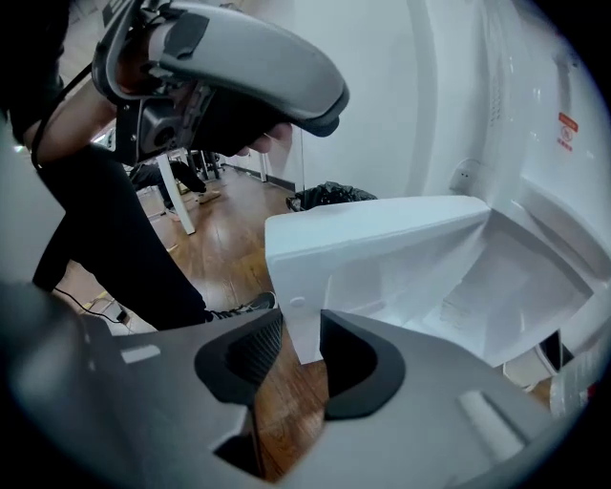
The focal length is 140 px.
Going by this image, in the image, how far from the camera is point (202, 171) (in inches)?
89.22

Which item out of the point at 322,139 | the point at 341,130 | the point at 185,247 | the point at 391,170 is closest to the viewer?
the point at 391,170

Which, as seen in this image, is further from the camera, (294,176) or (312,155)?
(294,176)

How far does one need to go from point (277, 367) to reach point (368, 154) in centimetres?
66.5

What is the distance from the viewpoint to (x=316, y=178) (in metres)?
0.64

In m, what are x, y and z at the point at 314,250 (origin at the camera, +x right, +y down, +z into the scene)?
(0.005, 0.005, 0.081)

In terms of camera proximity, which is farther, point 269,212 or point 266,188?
point 266,188

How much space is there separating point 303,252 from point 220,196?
1574 mm

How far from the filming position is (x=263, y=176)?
5.392ft

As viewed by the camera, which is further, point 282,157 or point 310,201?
point 282,157

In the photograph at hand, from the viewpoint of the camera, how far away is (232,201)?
1161 millimetres

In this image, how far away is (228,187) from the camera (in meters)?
1.54

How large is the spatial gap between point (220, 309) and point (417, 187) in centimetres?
70.6

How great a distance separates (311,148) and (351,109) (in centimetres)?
25.6

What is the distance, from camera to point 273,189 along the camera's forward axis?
1.37 m

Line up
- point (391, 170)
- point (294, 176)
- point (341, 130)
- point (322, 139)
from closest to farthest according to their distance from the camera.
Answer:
point (391, 170) < point (341, 130) < point (322, 139) < point (294, 176)

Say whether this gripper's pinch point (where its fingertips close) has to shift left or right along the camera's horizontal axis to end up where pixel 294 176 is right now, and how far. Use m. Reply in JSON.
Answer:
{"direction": "left", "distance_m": 0.091}

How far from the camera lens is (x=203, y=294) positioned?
1.484 ft

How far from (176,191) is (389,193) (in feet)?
3.29

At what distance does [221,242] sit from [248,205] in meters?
0.46

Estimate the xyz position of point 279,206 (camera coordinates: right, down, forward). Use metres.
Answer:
(-0.191, -0.251, 1.030)

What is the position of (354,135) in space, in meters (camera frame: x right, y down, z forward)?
(0.164, -0.352, 0.403)

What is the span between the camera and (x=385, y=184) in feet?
1.29

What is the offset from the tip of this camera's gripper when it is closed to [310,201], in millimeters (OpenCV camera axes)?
(26, -190, 376)

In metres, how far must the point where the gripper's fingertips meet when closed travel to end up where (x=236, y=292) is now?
0.45

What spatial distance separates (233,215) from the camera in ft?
3.10

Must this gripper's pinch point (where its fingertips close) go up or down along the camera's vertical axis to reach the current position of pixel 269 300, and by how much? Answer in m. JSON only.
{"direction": "down", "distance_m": 0.138}
